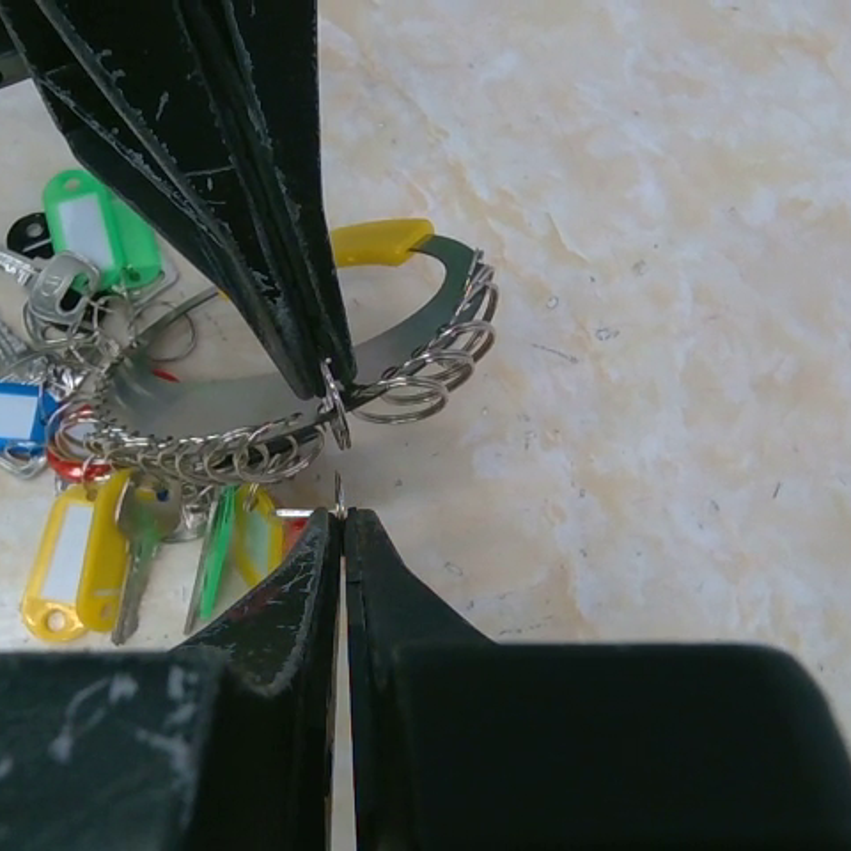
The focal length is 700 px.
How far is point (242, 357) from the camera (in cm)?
24.5
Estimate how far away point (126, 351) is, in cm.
23.0
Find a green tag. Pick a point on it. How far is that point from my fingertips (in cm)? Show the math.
Where the fingertips would meet: pixel (349, 525), depth ≈ 14.9 cm
Green tag: pixel (93, 226), depth ≈ 23.8 cm
Ahead = object depth − fingertip depth = 23.8 − 14.9 = 8.9 cm
Right of the fingertips ≈ -9.1 cm
Down from the fingertips ≈ -9.1 cm
Straight-line distance = √(ahead² + right² + down²) = √(8.9² + (-9.1)² + (-9.1)²) = 15.6 cm
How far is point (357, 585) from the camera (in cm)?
10.0
